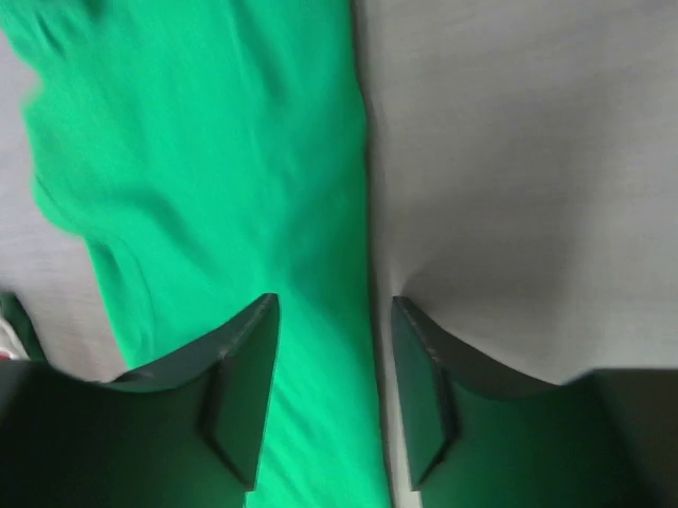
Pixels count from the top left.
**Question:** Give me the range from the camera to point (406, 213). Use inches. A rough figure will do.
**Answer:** 5 in

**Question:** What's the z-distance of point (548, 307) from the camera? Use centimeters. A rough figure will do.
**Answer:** 12 cm

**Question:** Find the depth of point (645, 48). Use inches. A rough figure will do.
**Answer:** 3 in

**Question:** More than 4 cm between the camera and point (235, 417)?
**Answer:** yes

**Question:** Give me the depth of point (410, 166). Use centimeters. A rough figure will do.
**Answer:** 13 cm

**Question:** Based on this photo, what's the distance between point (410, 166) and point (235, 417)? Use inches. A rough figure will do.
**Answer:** 3 in

